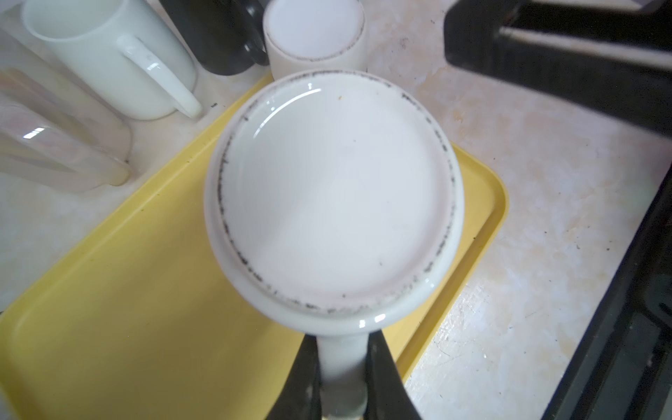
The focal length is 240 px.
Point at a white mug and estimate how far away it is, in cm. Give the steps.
Position in the image: (334, 189)
Opposite edges: (267, 315), (401, 89)
Span in pixels = √((401 - 267)² + (315 - 89)²) = 263 px
Real span ≈ 7.7 cm
Depth = focal length · real span / span in pixels = 240 · 7.7 / 263 = 7.0 cm
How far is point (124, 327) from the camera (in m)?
0.192
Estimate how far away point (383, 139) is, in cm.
7.7
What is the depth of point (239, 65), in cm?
26.4
